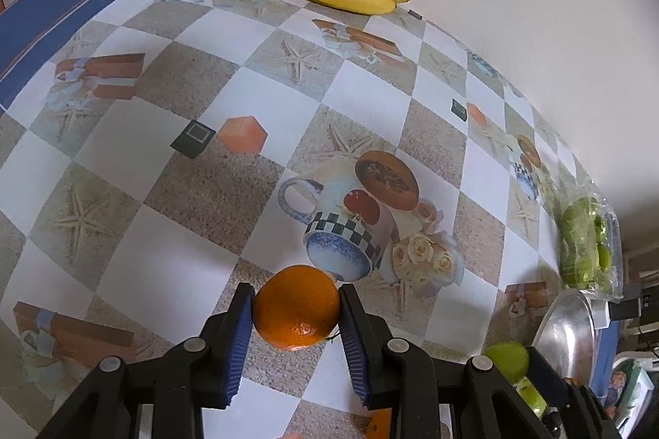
Q1. Distance between the green fruit seen at <509, 357> and the orange seen at <296, 307> please
A1. approximately 16.3 centimeters

Q2. What's the minimum gripper opening that fits around the orange seen at <296, 307>?
A2. approximately 3.5 centimeters

Q3. Which of the green fruit seen at <509, 357> and the orange seen at <296, 307> is the camera farther from?
A3. the green fruit

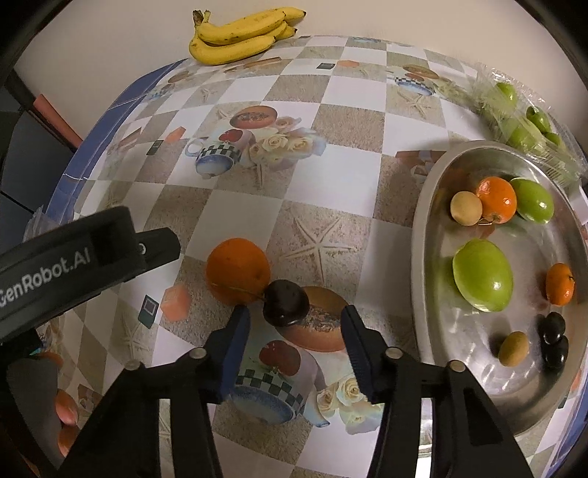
Q4. Distance between the green fruit seen at <482, 274> and the orange seen at <237, 273> please
A4. approximately 14.2 centimeters

Q5. What's the minimum gripper opening that fits around the dark round fruit seen at <286, 304>?
A5. approximately 2.6 centimeters

